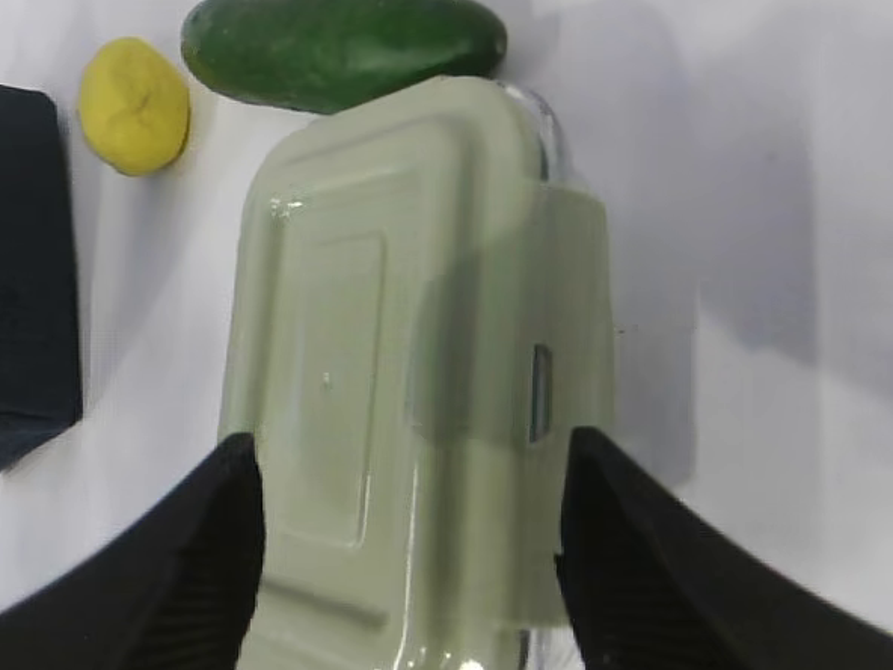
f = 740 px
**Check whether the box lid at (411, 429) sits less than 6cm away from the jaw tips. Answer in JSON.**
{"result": true}

